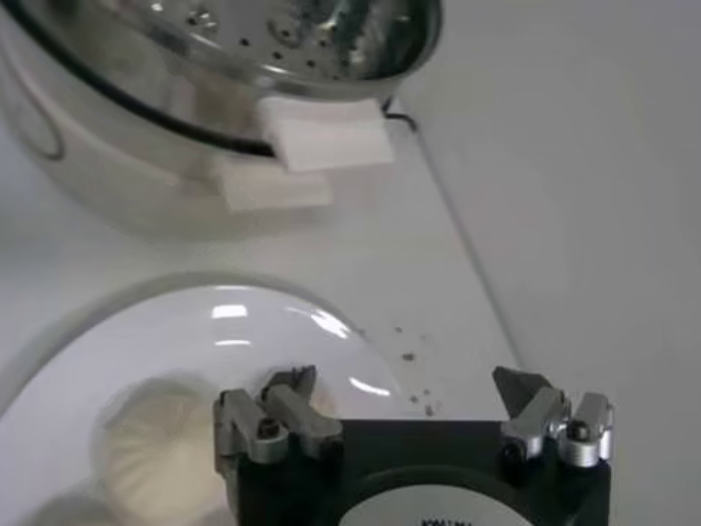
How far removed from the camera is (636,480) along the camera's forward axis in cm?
46.6

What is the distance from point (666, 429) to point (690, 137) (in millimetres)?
278

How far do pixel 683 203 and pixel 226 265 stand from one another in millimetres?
405

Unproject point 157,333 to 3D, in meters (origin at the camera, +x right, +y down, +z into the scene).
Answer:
(-0.139, 0.051, 0.349)

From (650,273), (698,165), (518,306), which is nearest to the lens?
(698,165)

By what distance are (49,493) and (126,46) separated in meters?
0.260

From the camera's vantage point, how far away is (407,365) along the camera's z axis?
45.6 centimetres

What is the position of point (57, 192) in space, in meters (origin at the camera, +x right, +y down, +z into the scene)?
(-0.227, -0.055, 0.379)

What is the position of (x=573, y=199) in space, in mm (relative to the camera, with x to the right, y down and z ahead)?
(236, -67, 478)

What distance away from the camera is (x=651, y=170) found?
1.337 feet

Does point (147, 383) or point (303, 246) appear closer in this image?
point (147, 383)

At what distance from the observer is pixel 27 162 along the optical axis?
1.243ft

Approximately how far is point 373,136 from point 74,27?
16.7 centimetres

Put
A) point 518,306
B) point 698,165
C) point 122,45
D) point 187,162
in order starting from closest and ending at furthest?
point 122,45 → point 187,162 → point 698,165 → point 518,306

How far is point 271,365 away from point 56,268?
17.4 centimetres

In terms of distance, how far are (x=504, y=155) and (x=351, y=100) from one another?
32.3cm

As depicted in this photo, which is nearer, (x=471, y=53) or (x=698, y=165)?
(x=698, y=165)

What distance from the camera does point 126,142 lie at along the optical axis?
0.326 metres

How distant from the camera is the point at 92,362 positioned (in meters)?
0.320

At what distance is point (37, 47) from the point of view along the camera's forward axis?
0.275 m

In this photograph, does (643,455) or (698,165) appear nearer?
(698,165)

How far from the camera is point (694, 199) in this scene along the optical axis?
381 mm

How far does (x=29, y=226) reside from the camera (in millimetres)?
360
